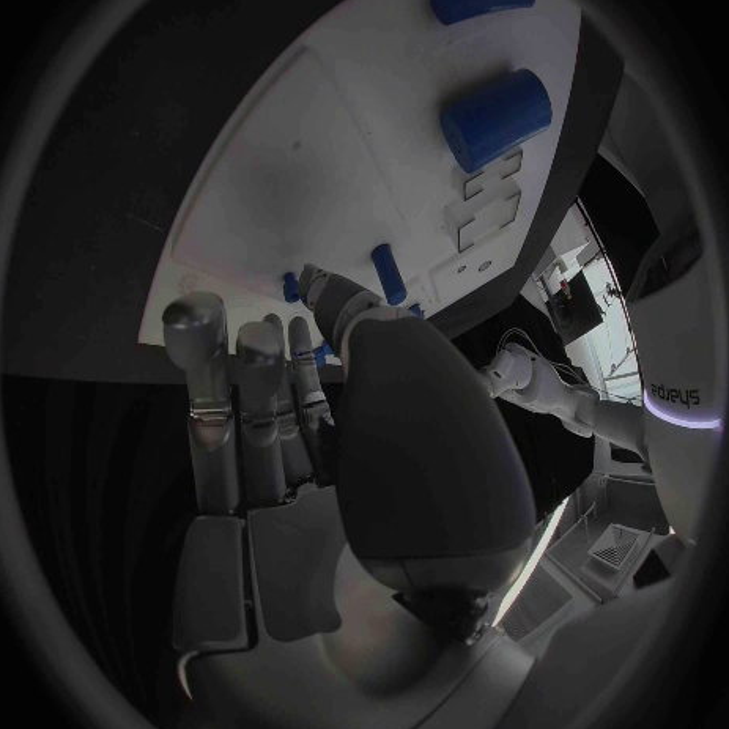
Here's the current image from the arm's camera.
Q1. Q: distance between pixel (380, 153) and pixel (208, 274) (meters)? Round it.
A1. 0.12 m

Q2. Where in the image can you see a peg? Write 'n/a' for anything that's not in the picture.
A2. (389, 271)

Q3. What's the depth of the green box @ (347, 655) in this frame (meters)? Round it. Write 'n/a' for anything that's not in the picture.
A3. n/a

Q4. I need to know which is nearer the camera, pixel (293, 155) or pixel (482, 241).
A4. pixel (293, 155)

